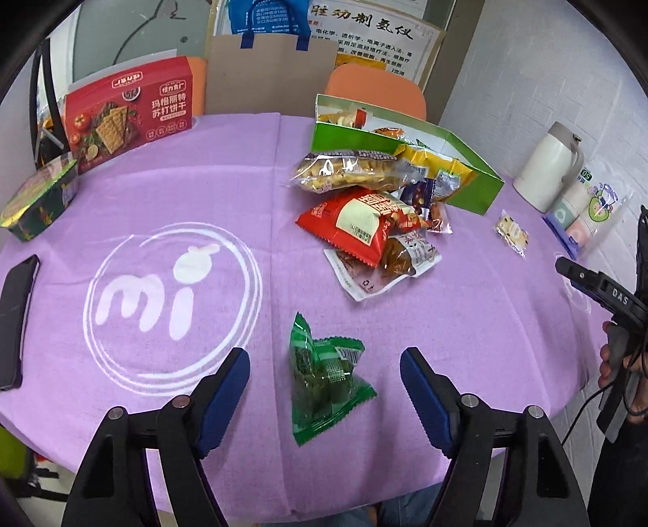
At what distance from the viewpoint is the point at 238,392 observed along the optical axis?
0.098m

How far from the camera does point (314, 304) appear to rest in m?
0.173

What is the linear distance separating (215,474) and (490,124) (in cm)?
113.0

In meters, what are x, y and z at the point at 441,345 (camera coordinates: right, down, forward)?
(0.088, 0.046, 0.172)

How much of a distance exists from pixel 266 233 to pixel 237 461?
6.76 inches

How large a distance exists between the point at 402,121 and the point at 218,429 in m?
0.517

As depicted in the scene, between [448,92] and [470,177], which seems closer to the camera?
[470,177]

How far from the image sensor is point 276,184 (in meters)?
0.254

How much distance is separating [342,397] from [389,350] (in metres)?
0.054

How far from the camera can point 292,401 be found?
13.0 cm

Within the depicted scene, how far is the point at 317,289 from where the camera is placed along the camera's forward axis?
0.181 metres

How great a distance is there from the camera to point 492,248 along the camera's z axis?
0.274 metres

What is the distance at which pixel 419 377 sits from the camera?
0.091 m

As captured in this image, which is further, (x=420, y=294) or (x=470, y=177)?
(x=470, y=177)

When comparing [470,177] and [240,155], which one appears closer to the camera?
[470,177]

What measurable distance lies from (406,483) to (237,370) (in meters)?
0.118

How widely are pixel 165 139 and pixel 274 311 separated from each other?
1.252ft

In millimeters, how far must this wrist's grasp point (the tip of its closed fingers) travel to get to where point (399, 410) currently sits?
64

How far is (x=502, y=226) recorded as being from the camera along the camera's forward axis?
0.298 m

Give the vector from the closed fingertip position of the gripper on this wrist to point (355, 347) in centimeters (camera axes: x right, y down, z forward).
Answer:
(1.6, -0.1, 0.0)

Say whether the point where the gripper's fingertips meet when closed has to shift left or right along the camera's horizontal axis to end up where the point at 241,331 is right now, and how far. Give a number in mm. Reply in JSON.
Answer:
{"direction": "left", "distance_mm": 53}

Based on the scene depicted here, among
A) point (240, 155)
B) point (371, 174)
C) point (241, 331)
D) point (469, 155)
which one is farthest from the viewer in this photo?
point (469, 155)

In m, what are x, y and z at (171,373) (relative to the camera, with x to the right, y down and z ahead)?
(-0.092, 0.053, 0.122)

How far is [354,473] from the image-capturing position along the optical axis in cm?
10.9

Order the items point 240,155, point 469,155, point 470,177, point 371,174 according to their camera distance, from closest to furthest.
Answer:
point 371,174 < point 470,177 < point 240,155 < point 469,155

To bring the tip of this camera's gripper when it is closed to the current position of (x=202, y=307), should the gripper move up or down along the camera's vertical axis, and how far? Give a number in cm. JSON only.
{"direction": "up", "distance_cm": 2.0}

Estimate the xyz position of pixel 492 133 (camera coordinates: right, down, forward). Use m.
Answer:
(0.624, -0.563, 0.650)
